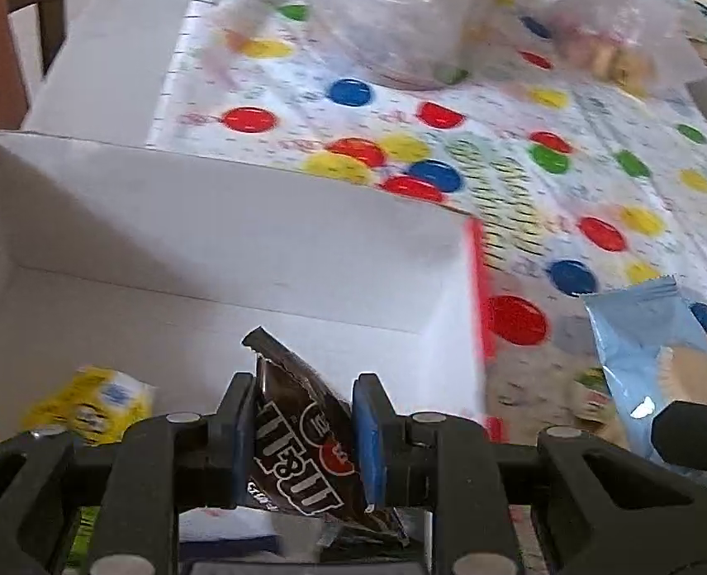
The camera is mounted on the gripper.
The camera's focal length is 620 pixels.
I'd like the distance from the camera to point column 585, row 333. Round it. 17 inches
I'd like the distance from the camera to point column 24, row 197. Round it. 13 inches
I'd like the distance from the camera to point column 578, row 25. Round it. 28 inches
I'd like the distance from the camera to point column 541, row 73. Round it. 27 inches
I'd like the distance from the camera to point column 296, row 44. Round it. 24 inches
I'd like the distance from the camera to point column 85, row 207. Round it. 13 inches
